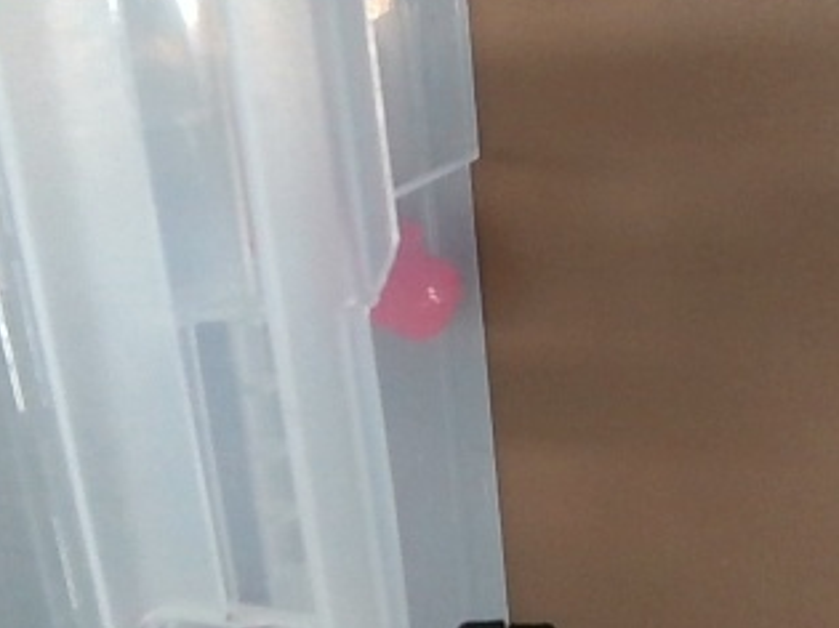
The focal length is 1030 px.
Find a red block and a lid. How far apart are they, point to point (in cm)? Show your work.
Red block: pixel (414, 288), depth ≈ 30.5 cm
Lid: pixel (38, 195), depth ≈ 20.4 cm
Difference in the image plane ≈ 6.2 cm
Depth difference = 30.5 − 20.4 = 10.1 cm
Distance = √(difference in the image plane² + depth difference²) = √(6.2² + 10.1²) = 11.9 cm
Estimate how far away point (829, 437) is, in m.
0.300
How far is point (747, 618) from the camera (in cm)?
32.2
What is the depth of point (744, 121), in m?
0.285
